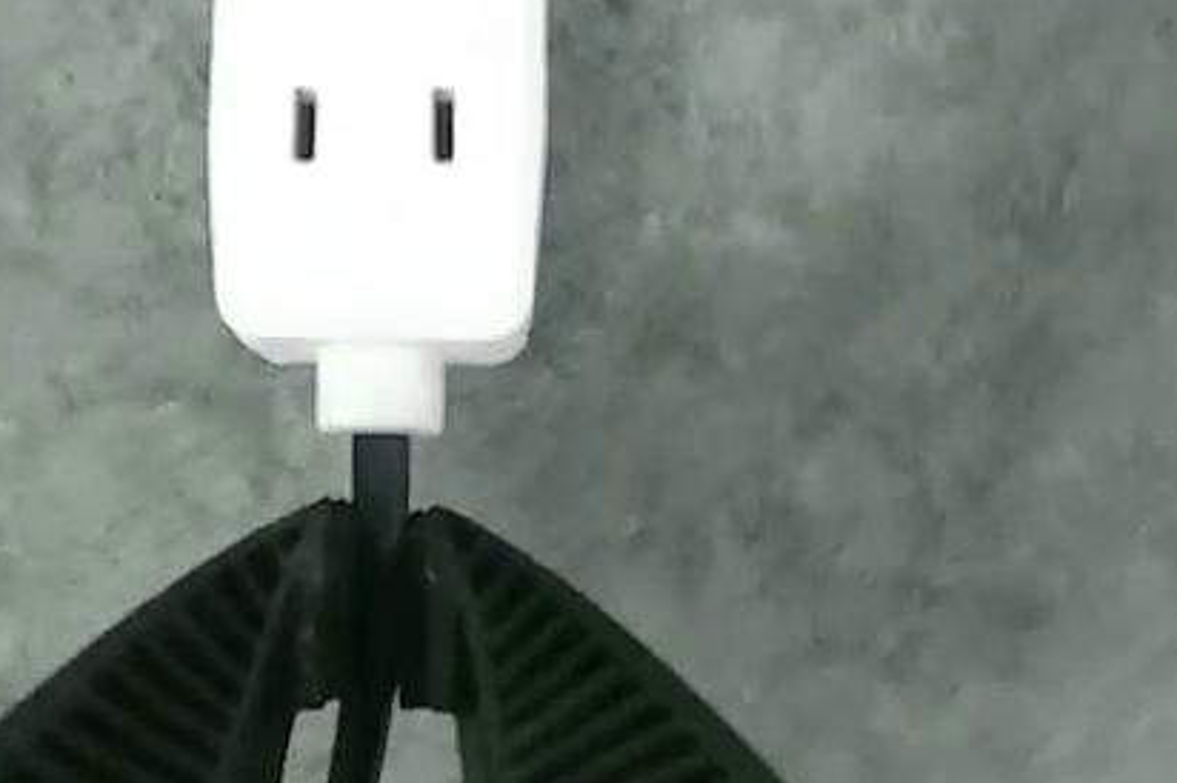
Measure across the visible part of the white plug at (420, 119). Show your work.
Real size ≈ 2.9 cm
Edge pixels: (209, 116), (543, 121)
Size in pixels = sqrt((543 - 209)^2 + (121 - 116)^2) = 334 px
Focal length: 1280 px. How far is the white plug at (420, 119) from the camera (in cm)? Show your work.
Distance = focal length * real size / size in pixels = 1280 * 2.9 / 334 = 11.1 cm
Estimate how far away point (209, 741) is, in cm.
9.6
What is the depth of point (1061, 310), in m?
0.156
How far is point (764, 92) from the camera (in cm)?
14.3
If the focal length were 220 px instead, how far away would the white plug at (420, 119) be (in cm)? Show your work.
Distance = focal length * real size / size in pixels = 220 * 2.9 / 334 = 1.9 cm
